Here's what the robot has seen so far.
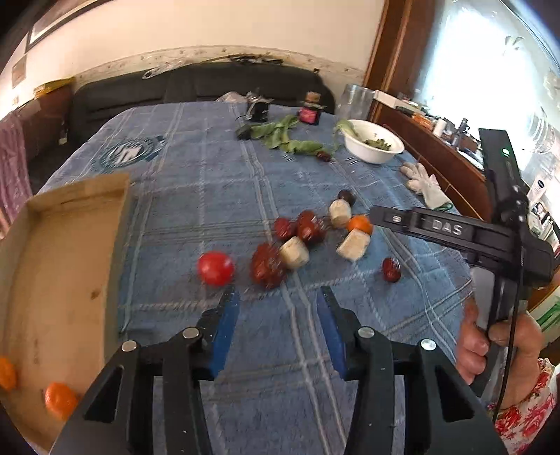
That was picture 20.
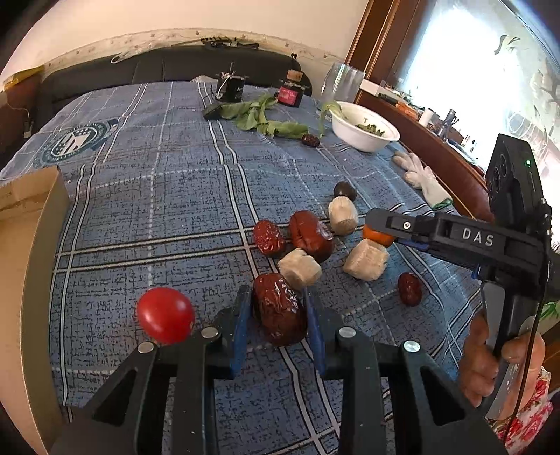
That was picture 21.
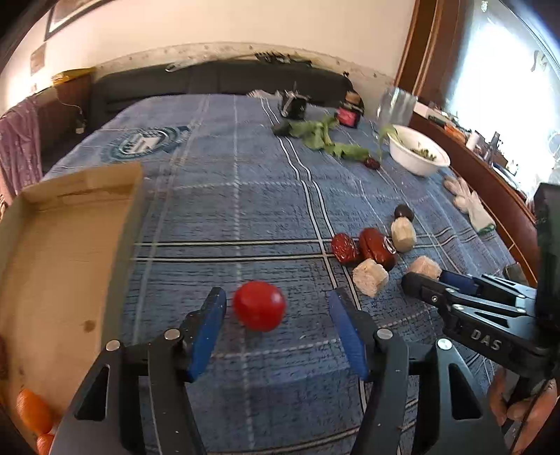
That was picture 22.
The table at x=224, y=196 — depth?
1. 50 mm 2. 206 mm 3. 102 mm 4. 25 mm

2.

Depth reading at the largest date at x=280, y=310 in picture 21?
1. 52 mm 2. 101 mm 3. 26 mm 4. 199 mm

2.

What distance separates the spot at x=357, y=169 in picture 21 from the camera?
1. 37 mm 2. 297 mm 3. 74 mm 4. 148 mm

2.

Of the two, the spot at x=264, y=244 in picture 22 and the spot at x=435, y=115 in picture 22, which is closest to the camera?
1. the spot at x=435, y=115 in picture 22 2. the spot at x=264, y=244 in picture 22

2.

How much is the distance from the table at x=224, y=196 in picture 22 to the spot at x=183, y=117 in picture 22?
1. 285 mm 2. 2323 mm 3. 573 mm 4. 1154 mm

1.

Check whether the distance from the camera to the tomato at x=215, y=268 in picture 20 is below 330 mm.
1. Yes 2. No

1.

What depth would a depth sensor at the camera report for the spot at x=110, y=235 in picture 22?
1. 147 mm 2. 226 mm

1.

